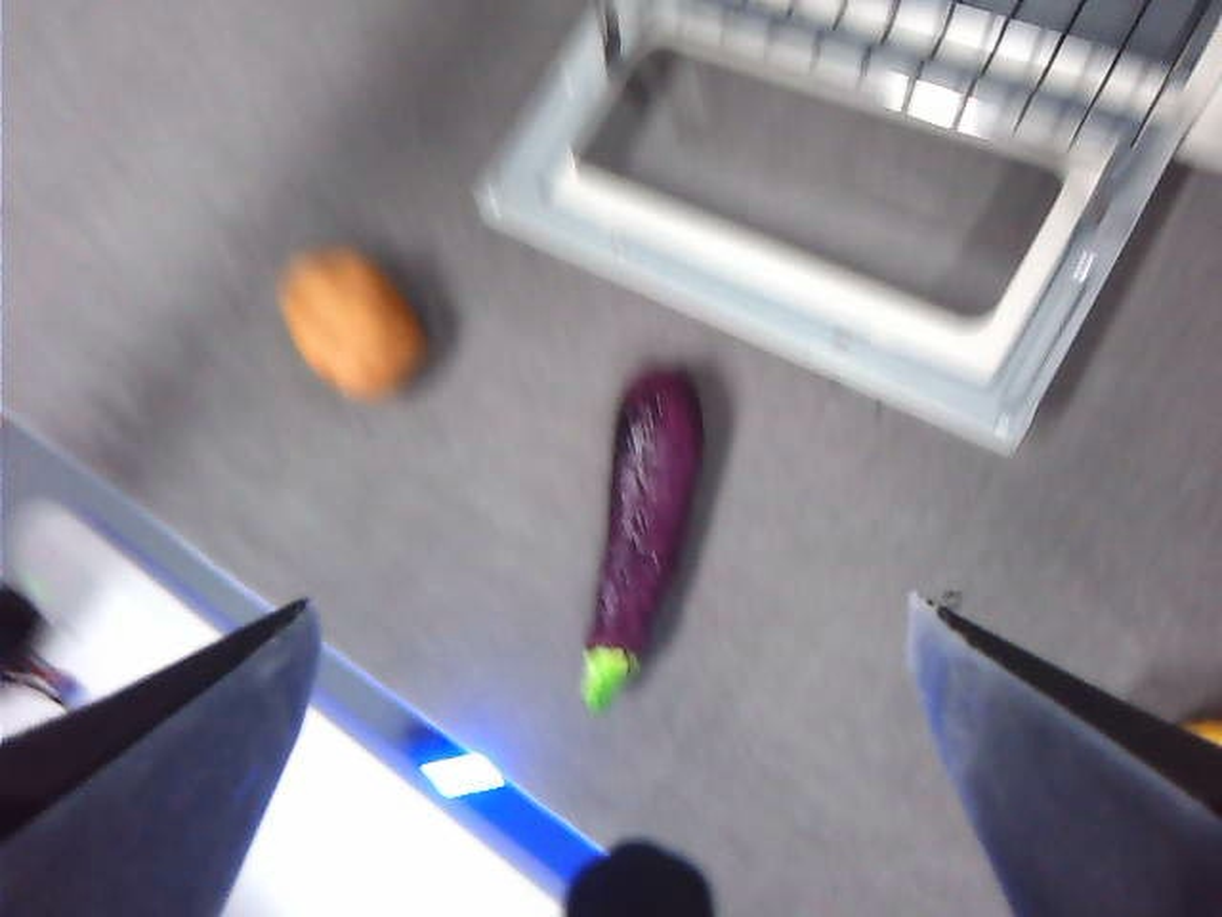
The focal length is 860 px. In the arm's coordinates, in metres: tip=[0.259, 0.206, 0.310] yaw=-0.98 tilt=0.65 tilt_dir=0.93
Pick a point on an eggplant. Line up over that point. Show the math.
Eggplant: at (659, 425)
Spot straight below the gripper: (774, 654)
Offset right in the image ≈ -0.049 m
Offset up in the image ≈ 0.108 m
Image right, in the arm's axes = (cos(yaw), sin(yaw)) = (cos(-0.98), sin(-0.98)) = (0.557, -0.830)
Image up, in the arm's axes = (-sin(yaw), cos(yaw)) = (0.830, 0.557)
Move = offset right × image right + offset up × image up = -0.049 × (0.557, -0.830) + 0.108 × (0.830, 0.557) = (0.062, 0.101) m
Target = tip + move = (0.259, 0.206) + (0.062, 0.101) = (0.321, 0.307) m
Distance to move = √(0.062² + 0.101²) = 0.119 m
Lined up already (within 0.02 m)? 0.119 ≥ 0.02, so no
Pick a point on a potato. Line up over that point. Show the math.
Potato: at (354, 329)
Spot straight below the gripper: (774, 654)
Offset right in the image ≈ -0.208 m
Offset up in the image ≈ 0.164 m
Image right, in the arm's axes = (cos(yaw), sin(yaw)) = (cos(-0.98), sin(-0.98)) = (0.557, -0.830)
Image up, in the arm's axes = (-sin(yaw), cos(yaw)) = (0.830, 0.557)
Move = offset right × image right + offset up × image up = -0.208 × (0.557, -0.830) + 0.164 × (0.830, 0.557) = (0.020, 0.264) m
Target = tip + move = (0.259, 0.206) + (0.020, 0.264) = (0.279, 0.470) m
Distance to move = √(0.020² + 0.264²) = 0.265 m
Lined up already (within 0.02 m)? 0.265 ≥ 0.02, so no
